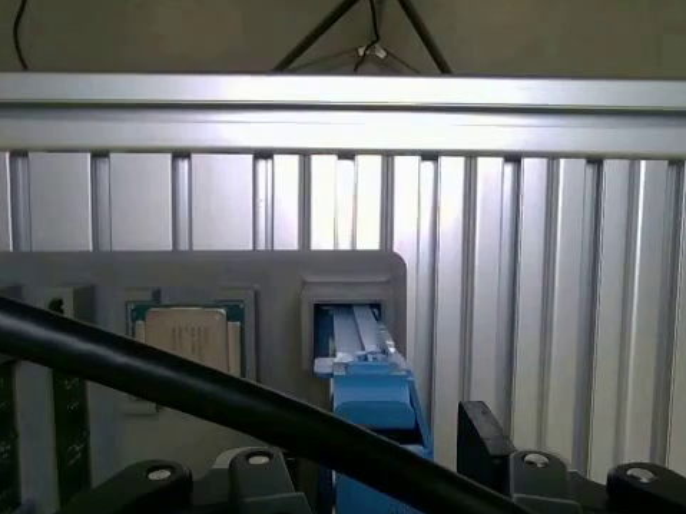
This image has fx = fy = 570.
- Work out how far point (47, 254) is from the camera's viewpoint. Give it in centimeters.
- It's about 26.6 centimeters away.
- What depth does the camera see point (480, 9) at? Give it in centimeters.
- I'd say 112.1 centimeters.
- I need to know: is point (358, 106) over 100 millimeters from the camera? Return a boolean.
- true
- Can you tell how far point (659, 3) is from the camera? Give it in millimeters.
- Roughly 1132 millimeters.
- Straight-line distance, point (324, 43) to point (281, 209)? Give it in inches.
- About 32.9 inches apart.
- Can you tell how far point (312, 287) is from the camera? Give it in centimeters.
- Roughly 24.9 centimeters.
